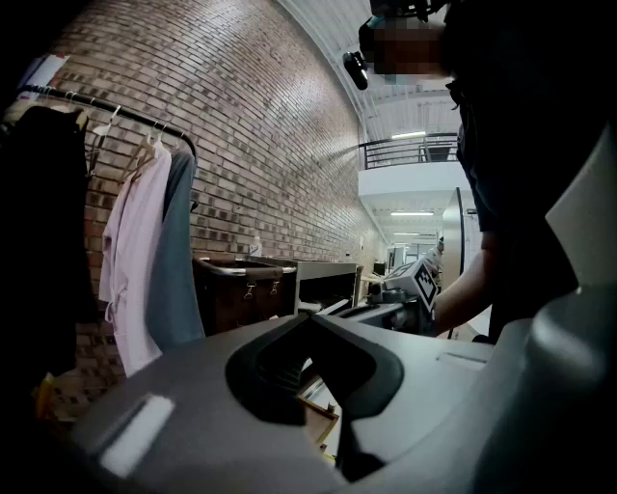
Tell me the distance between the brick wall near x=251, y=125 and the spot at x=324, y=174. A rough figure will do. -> The distance is about 1.1 meters.
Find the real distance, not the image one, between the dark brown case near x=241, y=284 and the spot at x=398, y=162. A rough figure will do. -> I get 3.9 meters.
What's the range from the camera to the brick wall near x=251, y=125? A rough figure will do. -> 0.8 meters, roughly.
